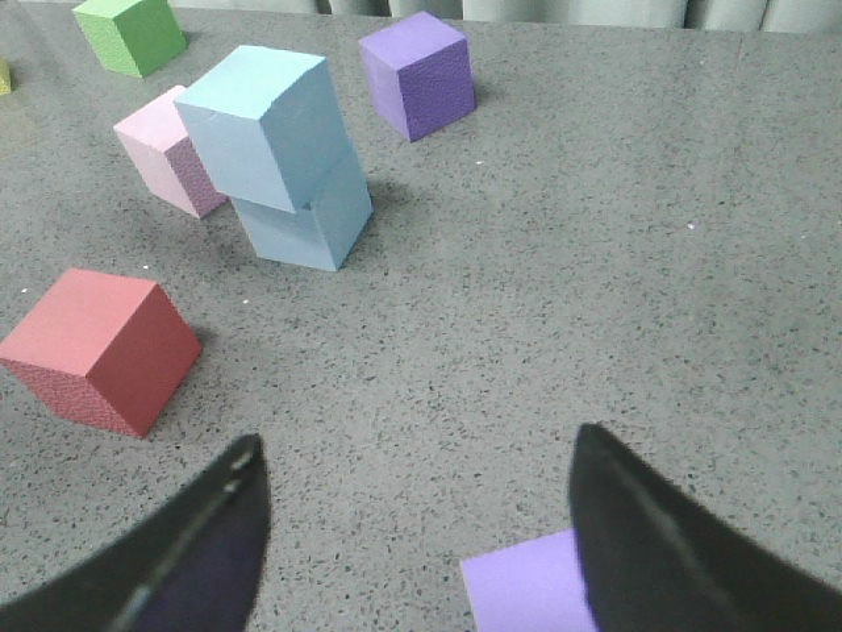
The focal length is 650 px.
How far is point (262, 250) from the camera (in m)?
0.424
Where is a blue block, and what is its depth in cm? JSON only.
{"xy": [261, 117], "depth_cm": 31.5}
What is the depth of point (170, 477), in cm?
33.3
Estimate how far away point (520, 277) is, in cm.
38.6
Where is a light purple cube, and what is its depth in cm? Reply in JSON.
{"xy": [416, 62], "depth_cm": 45.1}
